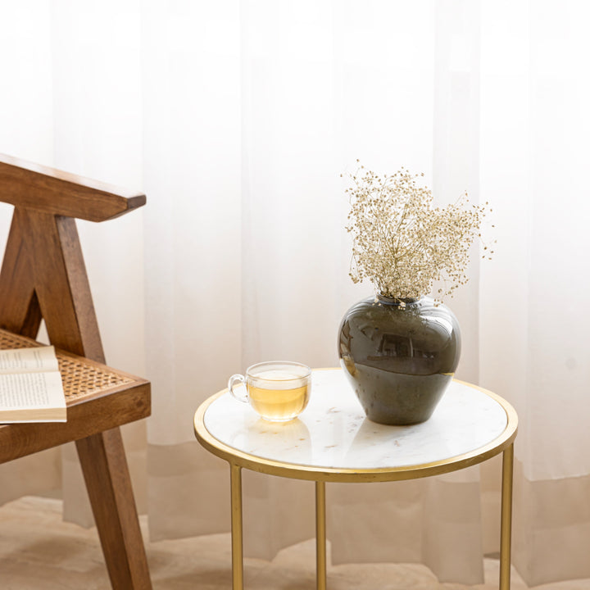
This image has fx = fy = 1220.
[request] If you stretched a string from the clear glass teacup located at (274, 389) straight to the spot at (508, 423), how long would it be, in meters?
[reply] 0.316 meters
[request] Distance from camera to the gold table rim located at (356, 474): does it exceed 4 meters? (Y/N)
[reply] N
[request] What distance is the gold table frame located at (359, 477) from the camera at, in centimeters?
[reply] 148.4 centimeters
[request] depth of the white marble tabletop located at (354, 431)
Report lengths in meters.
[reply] 1.614 meters
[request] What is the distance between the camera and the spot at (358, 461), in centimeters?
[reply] 151.4 centimeters
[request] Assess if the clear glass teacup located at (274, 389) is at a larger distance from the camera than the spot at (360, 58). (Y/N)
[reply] N
